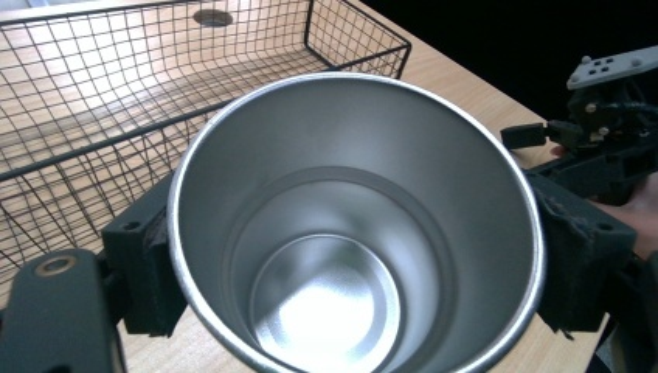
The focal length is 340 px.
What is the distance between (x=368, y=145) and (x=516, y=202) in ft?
0.14

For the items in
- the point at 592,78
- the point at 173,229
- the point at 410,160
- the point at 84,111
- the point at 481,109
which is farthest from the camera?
the point at 481,109

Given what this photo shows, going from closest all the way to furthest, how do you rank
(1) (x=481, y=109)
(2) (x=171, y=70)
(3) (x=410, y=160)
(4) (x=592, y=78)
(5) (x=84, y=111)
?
(3) (x=410, y=160)
(4) (x=592, y=78)
(5) (x=84, y=111)
(2) (x=171, y=70)
(1) (x=481, y=109)

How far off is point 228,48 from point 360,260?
0.36m

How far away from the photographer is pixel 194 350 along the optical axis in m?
0.19

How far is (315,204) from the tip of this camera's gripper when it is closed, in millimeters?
15

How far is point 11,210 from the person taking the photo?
0.23m

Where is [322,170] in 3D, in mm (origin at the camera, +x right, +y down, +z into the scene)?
(-2, -5, 106)

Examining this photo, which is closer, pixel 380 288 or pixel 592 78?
pixel 380 288

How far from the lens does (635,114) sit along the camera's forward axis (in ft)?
0.75

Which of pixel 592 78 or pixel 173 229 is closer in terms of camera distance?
pixel 173 229

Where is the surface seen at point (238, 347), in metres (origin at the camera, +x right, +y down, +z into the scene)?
(-0.014, 0.025, 0.053)

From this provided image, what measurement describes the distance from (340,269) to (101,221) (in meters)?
0.20

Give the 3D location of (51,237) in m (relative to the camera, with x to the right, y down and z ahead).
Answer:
(-0.181, 0.033, 0.218)

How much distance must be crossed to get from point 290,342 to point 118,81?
329mm

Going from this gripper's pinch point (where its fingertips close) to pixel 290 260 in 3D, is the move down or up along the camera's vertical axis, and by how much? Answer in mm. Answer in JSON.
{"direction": "down", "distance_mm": 23}

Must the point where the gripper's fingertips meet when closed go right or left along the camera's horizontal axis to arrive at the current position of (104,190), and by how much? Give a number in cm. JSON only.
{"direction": "left", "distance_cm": 17.6}

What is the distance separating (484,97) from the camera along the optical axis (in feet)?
1.43

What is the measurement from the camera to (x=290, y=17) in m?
0.47

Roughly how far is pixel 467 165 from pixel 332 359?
0.07 meters

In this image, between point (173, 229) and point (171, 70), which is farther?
point (171, 70)

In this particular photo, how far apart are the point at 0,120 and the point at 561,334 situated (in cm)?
46.2

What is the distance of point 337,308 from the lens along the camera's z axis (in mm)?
109

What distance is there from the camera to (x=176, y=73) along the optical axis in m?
0.35

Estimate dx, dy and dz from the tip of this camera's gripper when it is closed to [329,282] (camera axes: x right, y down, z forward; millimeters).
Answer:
(-10, 30, 2)

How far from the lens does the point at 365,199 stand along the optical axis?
11.1 centimetres

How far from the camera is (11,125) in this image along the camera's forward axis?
0.885 ft
